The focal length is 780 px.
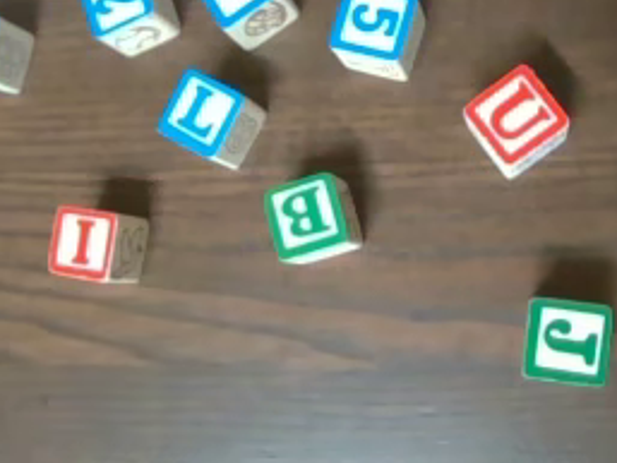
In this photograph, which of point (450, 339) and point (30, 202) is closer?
point (450, 339)

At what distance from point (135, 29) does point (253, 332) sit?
0.143 m

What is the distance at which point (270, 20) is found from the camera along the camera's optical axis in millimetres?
345

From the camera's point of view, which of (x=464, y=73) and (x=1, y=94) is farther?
(x=1, y=94)

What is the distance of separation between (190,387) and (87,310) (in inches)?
2.49

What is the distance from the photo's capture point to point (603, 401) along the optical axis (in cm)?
30.6

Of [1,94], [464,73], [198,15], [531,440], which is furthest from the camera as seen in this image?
[1,94]

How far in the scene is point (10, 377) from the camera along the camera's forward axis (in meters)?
0.381

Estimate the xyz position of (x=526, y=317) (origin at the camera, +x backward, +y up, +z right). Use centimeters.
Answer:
(-31.7, -3.6, 9.1)

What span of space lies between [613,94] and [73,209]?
234 mm

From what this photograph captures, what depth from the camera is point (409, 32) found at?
0.313m

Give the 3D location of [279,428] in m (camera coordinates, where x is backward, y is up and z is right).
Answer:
(-0.342, -0.087, -0.012)

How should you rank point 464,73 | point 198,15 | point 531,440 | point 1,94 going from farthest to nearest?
point 1,94
point 198,15
point 464,73
point 531,440

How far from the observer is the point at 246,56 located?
0.361 meters

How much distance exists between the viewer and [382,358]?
13.07 inches

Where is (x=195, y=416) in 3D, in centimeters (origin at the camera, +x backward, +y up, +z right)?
(-35.3, -8.4, -5.1)

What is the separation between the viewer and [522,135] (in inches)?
11.59

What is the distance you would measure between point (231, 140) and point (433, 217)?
0.300 ft

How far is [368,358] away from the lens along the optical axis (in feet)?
1.095

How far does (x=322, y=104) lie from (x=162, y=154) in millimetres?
80

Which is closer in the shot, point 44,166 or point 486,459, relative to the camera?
point 486,459

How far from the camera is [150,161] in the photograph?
36.9cm

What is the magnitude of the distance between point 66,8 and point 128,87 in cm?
5.4
